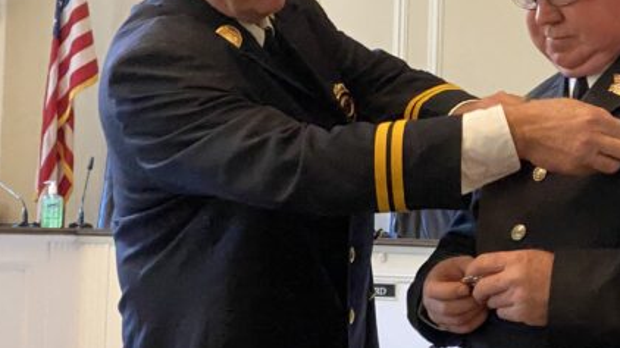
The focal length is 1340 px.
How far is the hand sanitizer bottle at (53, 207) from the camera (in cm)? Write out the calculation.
Opposite edges: (52, 180), (50, 228)
Real size ≈ 20.4 cm
Size in pixels = √((52 - 50)² + (228 - 180)²) = 48 px
Depth = focal length × real size / size in pixels = 1340 × 20.4 / 48 = 569.5 cm
